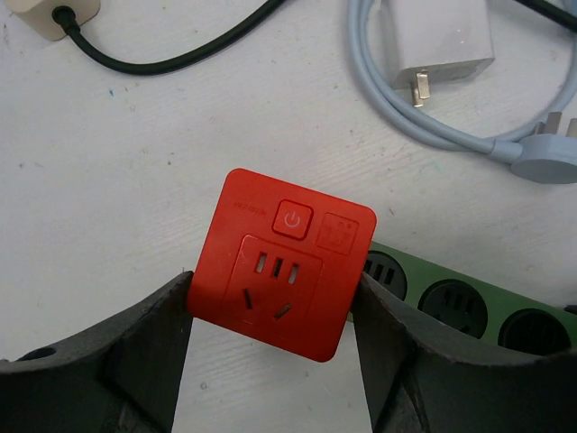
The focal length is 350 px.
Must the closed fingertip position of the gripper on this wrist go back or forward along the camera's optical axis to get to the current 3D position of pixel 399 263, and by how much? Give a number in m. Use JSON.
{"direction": "forward", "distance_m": 0.040}

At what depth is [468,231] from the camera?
0.217 m

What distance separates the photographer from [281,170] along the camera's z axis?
224mm

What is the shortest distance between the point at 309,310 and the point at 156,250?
13.9 centimetres

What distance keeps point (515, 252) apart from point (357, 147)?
4.60 inches

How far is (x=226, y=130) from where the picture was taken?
0.227 meters

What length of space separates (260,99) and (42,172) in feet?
0.501

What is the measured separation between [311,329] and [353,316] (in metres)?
0.024

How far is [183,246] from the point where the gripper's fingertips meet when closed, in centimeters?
9.9

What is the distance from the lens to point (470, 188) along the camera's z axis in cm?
21.8

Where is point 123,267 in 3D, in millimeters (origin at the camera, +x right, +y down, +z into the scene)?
(-110, 31, 225)

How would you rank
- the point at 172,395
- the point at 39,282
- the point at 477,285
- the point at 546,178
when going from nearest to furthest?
the point at 172,395, the point at 477,285, the point at 546,178, the point at 39,282

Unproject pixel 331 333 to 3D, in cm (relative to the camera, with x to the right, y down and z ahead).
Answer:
(1.3, 4.0, 12.2)

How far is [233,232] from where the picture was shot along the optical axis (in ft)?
0.414

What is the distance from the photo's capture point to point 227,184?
128 mm

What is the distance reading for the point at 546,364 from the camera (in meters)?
0.041

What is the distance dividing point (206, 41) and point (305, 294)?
0.626 ft

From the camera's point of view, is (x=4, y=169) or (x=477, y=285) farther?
(x=4, y=169)

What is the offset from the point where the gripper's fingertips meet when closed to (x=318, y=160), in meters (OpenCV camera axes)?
(0.024, -0.062, 0.076)

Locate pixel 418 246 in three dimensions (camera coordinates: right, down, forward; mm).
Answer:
(77, 17, 218)

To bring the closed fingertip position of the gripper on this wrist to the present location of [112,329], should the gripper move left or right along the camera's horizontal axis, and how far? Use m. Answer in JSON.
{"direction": "left", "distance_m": 0.038}

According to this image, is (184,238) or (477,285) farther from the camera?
(184,238)

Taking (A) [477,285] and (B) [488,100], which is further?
(B) [488,100]

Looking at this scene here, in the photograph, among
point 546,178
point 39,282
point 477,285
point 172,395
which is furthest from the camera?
point 39,282

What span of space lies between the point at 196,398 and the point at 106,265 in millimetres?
102

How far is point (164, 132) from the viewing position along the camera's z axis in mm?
229

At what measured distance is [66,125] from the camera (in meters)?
0.233
